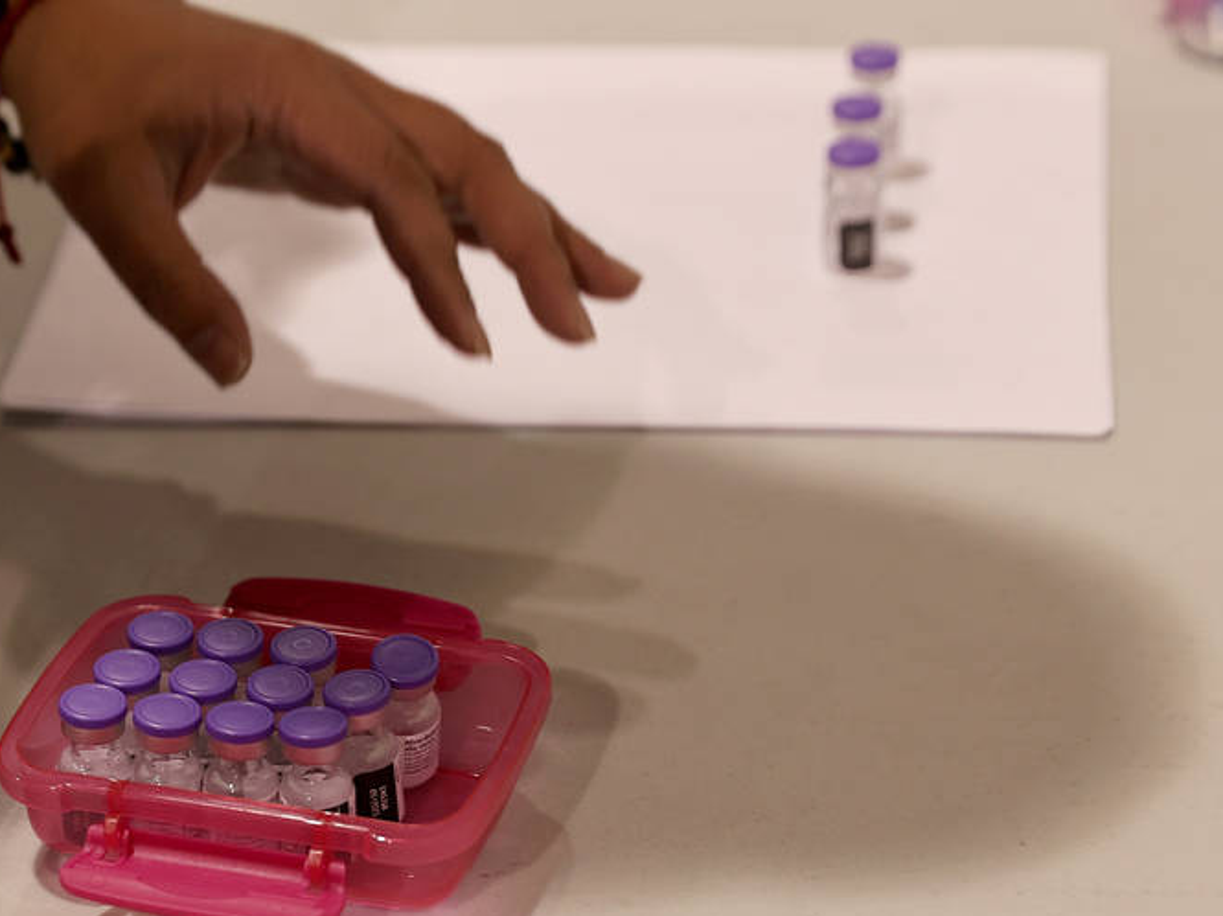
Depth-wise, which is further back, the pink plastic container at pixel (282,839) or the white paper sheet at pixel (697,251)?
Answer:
The white paper sheet
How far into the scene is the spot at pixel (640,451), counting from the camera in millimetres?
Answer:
753 mm
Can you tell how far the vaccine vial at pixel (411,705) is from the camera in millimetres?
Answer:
653 mm
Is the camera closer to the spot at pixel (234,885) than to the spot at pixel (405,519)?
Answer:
Yep
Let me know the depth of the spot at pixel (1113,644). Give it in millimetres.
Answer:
677 mm
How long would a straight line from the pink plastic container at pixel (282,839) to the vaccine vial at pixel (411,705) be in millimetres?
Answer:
44 mm
